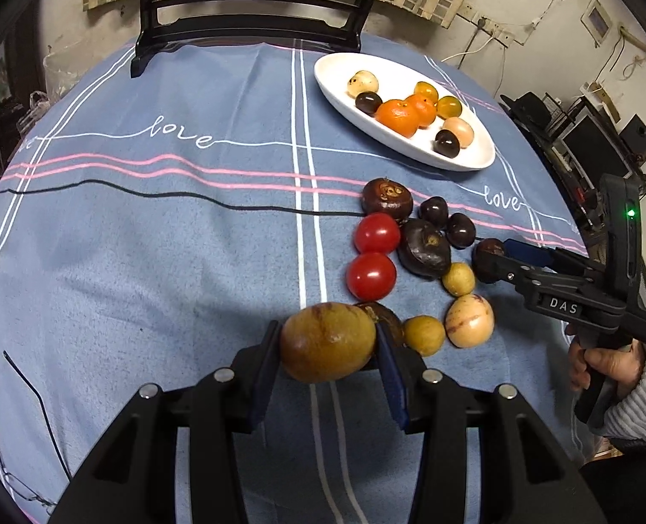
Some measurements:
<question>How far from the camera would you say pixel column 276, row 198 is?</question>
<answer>Approx. 18.8 cm.</answer>
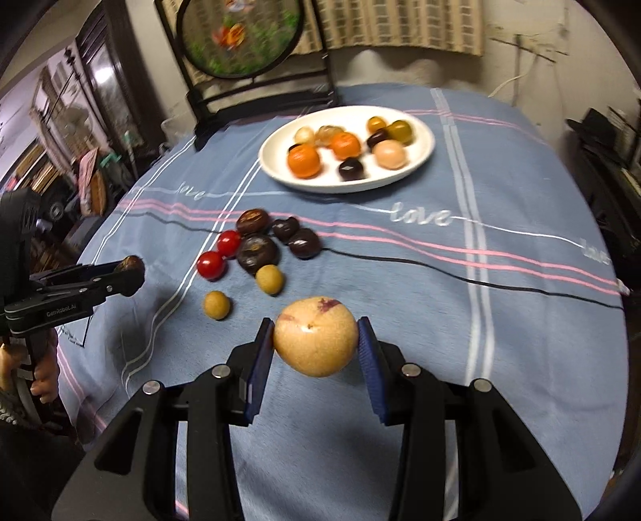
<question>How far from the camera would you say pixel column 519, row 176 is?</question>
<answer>Approx. 23.9 cm.</answer>
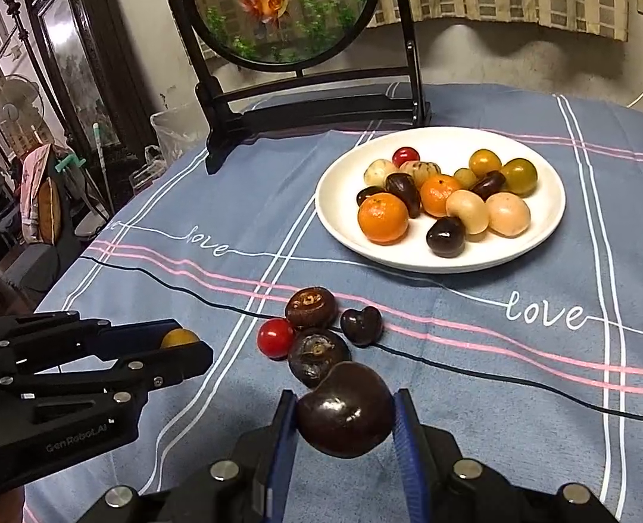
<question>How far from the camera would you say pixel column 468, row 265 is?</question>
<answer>Approx. 26.0 cm.</answer>
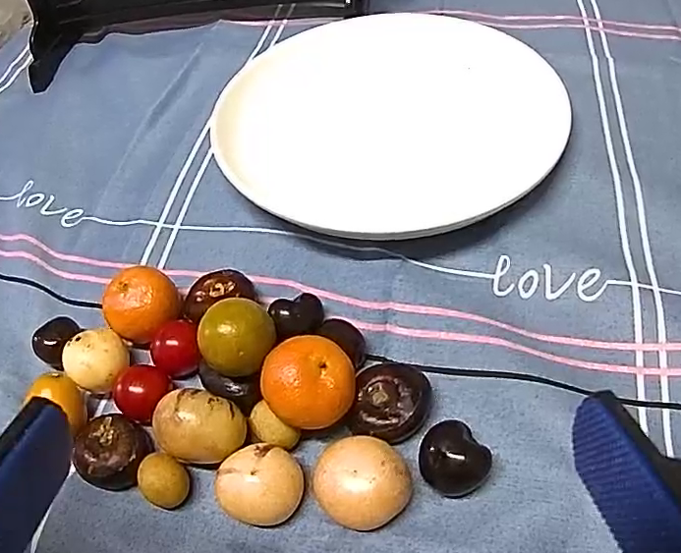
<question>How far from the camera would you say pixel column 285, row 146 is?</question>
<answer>Approx. 43.4 cm.</answer>
